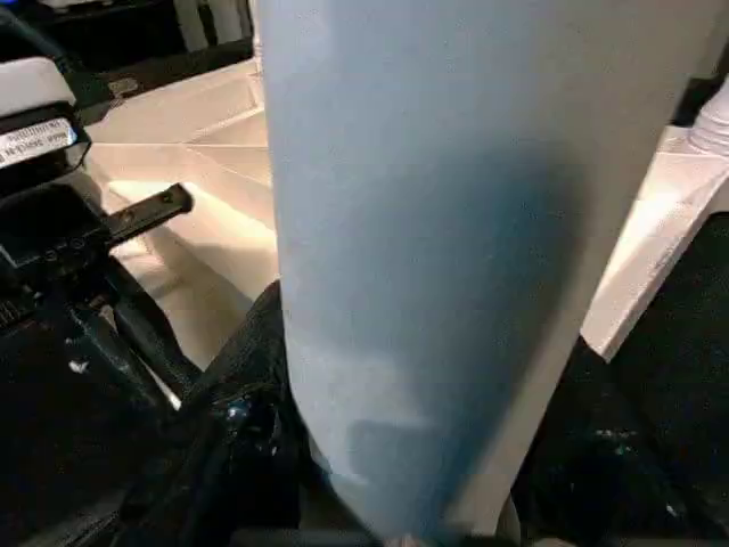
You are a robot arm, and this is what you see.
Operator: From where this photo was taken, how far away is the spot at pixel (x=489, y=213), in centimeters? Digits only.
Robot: 4.5
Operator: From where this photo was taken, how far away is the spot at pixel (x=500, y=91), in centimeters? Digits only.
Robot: 3.9
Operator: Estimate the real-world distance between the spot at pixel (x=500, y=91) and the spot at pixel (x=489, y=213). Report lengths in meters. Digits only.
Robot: 0.012
